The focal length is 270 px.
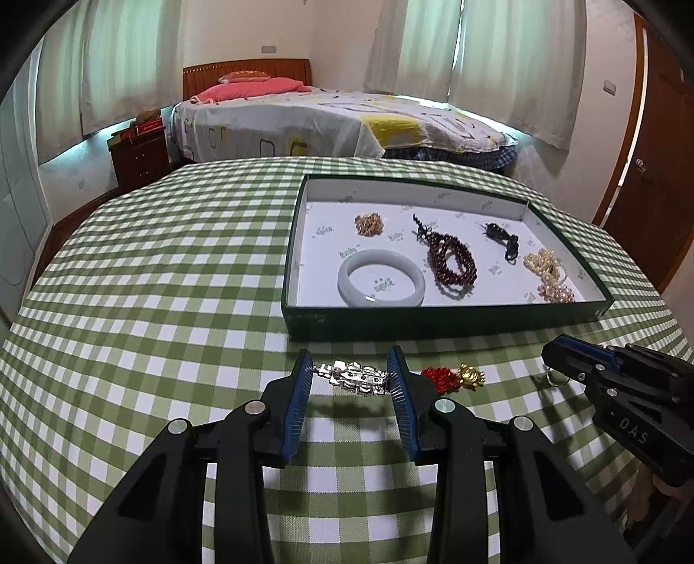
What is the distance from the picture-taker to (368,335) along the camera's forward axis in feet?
0.558

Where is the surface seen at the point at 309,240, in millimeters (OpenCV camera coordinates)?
(-40, -48, 250)

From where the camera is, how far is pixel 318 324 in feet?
0.511

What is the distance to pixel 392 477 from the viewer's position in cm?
11.3

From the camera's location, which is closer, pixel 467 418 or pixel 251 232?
pixel 467 418

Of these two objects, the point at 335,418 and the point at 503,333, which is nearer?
the point at 335,418

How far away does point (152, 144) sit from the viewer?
1308 mm

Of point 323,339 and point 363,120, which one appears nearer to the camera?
point 323,339

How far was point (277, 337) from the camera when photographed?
0.566ft

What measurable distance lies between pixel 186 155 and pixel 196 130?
1.121 feet

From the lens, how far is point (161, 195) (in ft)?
1.090

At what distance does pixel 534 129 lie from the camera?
1.149m

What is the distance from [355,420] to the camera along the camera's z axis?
0.137m

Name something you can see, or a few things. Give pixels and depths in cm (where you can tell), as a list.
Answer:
- checked table (152, 269): 20.7 cm
- silver bracelet (351, 378)

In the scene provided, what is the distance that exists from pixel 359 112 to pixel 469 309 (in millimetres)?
646

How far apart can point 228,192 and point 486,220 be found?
1.185 feet

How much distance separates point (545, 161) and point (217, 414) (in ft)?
6.497

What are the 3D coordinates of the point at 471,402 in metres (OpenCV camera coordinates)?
(0.077, 0.072, 0.146)
